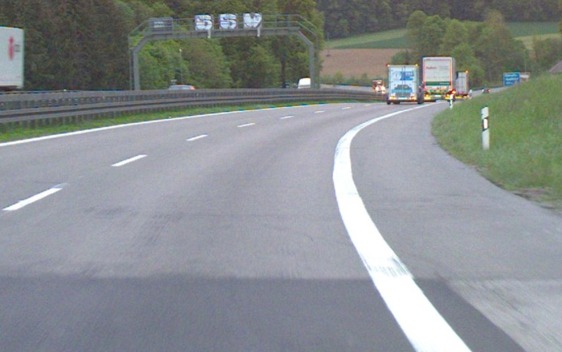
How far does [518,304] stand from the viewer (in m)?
16.0

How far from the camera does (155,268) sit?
18987 mm

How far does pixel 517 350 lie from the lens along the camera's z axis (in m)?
13.3

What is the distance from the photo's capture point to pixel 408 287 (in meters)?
17.3

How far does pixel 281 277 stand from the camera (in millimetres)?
18207

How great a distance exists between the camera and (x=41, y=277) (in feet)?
59.6
